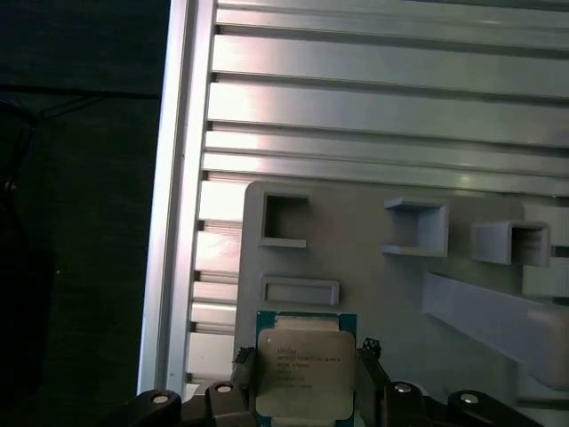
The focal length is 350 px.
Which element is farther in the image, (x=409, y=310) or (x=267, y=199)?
(x=409, y=310)

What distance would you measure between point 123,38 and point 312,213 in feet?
3.838

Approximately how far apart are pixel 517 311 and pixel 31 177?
132.6 centimetres

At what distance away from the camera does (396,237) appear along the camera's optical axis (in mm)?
270

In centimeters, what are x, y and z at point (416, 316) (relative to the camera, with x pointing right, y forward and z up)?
(10.2, 26.8, -7.5)

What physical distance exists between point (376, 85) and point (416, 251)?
13.8 centimetres

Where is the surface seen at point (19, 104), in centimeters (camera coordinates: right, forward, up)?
(-78.0, 102.8, 33.6)

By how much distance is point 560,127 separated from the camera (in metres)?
0.278

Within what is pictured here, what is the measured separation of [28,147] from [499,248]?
4.118ft

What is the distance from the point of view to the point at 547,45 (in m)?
0.280

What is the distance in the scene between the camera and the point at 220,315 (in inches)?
10.84

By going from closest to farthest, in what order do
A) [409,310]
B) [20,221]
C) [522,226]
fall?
[522,226] → [409,310] → [20,221]

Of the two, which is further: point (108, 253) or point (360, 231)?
point (108, 253)

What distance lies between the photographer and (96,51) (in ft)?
3.713

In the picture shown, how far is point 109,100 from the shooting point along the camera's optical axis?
1.116 meters

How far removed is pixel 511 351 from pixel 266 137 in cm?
21.1

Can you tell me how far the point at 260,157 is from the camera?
0.280 metres

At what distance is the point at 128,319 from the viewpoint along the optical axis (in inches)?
42.37

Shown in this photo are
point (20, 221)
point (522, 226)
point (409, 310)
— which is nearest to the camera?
point (522, 226)

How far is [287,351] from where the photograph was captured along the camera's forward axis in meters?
0.153

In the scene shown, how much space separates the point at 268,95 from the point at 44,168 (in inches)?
44.06

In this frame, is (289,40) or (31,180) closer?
(289,40)

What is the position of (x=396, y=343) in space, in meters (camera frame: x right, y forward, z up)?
(0.086, 0.268, -0.096)
